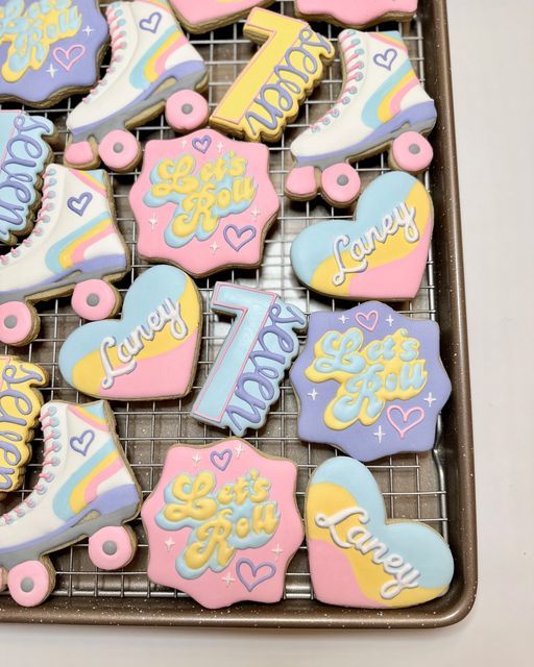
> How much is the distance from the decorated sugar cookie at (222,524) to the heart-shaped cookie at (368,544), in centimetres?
7.6 cm
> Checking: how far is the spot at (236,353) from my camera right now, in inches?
20.2 in
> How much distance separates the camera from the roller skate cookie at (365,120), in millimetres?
535 mm
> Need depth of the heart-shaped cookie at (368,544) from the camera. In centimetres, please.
49.8 cm
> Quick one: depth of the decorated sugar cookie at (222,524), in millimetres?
500 mm
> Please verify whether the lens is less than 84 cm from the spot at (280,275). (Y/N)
Y
